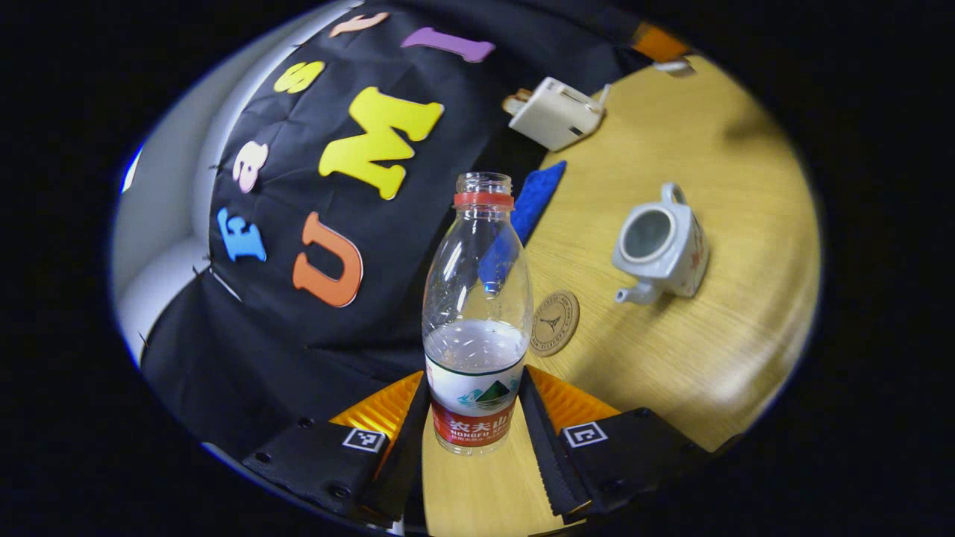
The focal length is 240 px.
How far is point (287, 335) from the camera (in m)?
0.685
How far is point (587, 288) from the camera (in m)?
0.256
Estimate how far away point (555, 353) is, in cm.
24.9
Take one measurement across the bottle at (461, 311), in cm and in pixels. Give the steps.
True size: about 5.2 cm
Endpoints: (423, 309), (532, 316)
Apparent size = sqrt((532 - 423)^2 + (316 - 309)^2) = 109 px
